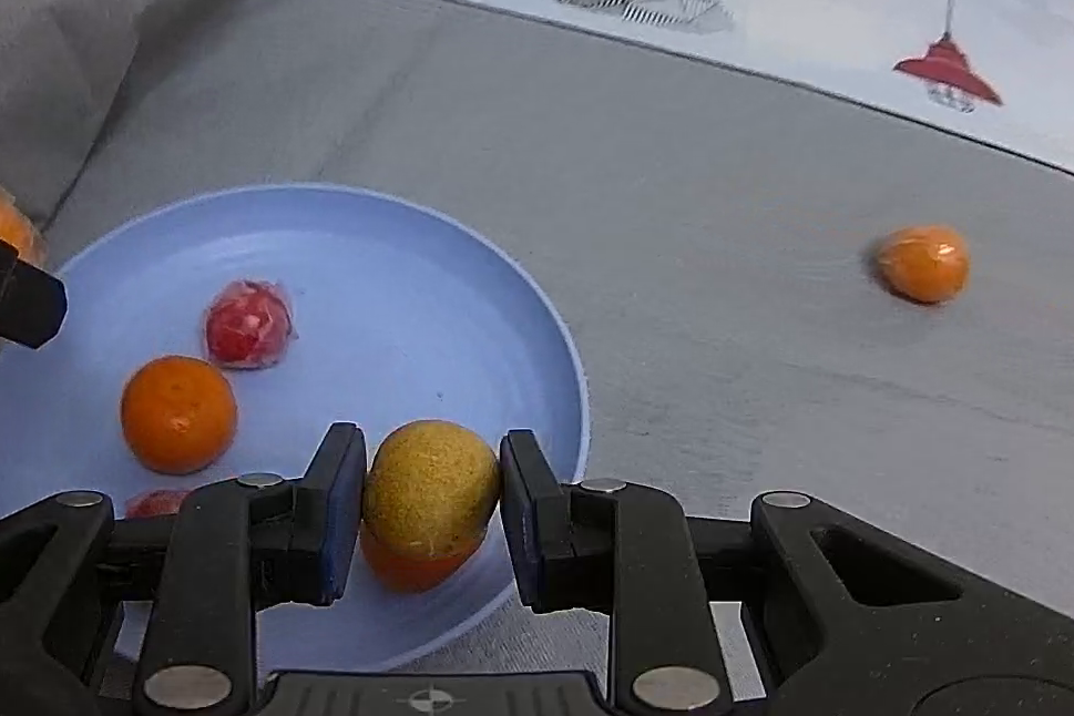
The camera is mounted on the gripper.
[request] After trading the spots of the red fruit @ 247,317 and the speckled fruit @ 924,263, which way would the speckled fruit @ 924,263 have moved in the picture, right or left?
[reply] left
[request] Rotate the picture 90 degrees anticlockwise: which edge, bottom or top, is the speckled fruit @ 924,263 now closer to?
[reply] top
